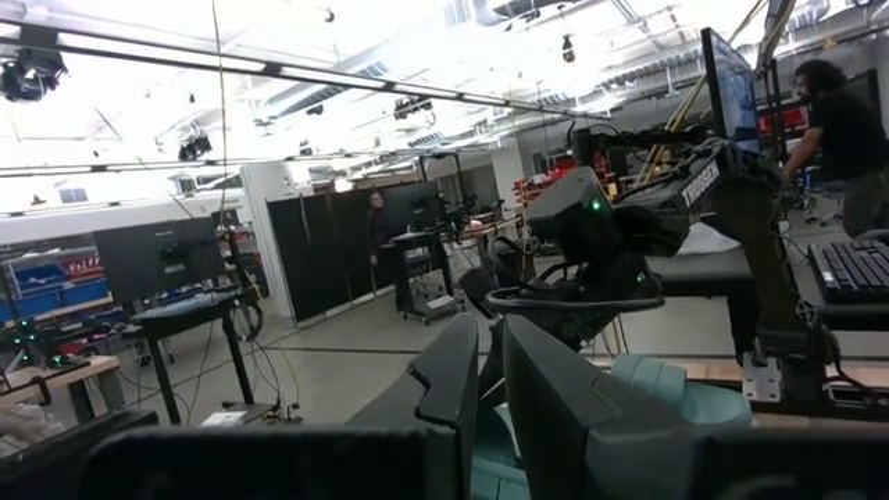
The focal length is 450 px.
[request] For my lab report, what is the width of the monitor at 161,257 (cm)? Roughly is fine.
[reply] 42 cm
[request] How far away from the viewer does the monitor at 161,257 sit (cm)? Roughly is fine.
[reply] 277 cm
